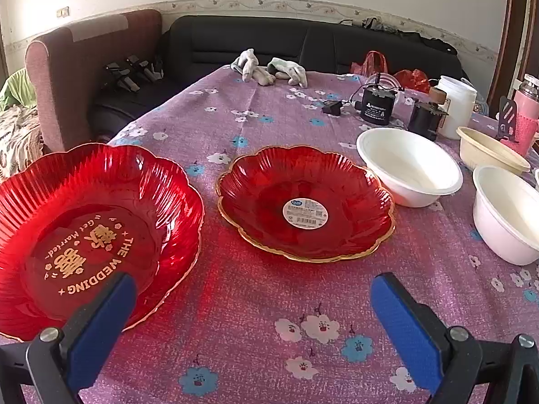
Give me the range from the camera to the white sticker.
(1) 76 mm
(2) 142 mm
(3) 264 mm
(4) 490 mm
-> 3
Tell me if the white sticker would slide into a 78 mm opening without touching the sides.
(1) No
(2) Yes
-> 2
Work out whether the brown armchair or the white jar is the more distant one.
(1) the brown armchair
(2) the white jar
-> 1
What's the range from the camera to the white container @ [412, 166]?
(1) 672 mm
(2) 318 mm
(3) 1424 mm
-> 2
